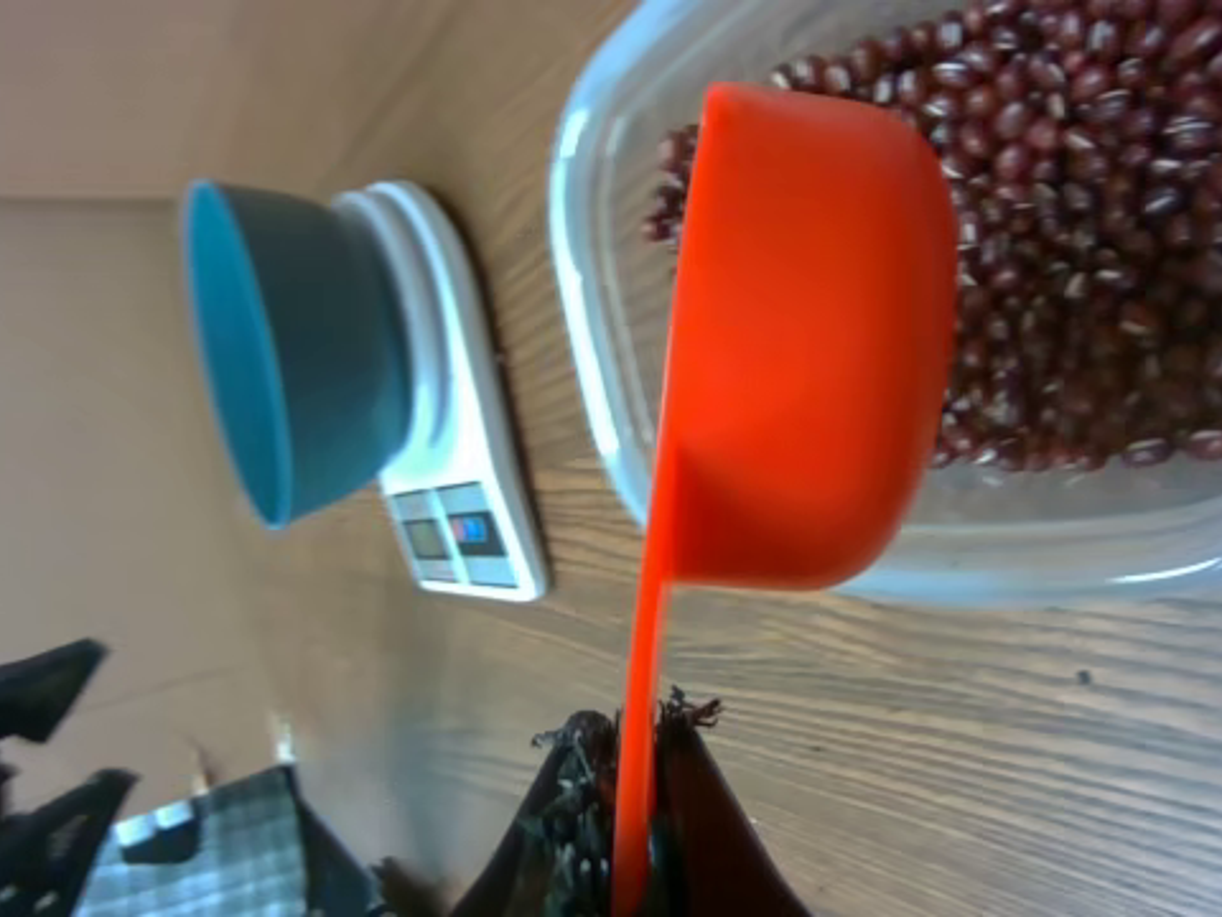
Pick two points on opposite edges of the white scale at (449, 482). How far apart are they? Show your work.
Physical size ≈ 21.3 cm
Opposite edges: (379, 183), (480, 594)
Size in pixels = √((480 − 379)² + (594 − 183)²) = 423 px
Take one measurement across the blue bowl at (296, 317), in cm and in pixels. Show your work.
Physical size ≈ 13.7 cm
Opposite edges: (263, 191), (342, 494)
Size in pixels = √((342 − 263)² + (494 − 191)²) = 313 px
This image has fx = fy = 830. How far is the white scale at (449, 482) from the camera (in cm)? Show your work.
Distance = focal length × physical size / size in pixels = 830 × 21.3 / 423 = 41.8 cm
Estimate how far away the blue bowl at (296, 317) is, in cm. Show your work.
Distance = focal length × physical size / size in pixels = 830 × 13.7 / 313 = 36.3 cm
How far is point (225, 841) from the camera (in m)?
1.126
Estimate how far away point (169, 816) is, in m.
1.079
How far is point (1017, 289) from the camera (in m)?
0.161
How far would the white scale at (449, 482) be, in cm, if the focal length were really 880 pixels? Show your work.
Distance = focal length × physical size / size in pixels = 880 × 21.3 / 423 = 44.3 cm
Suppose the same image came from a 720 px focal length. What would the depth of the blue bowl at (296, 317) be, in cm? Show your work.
Distance = focal length × physical size / size in pixels = 720 × 13.7 / 313 = 31.5 cm
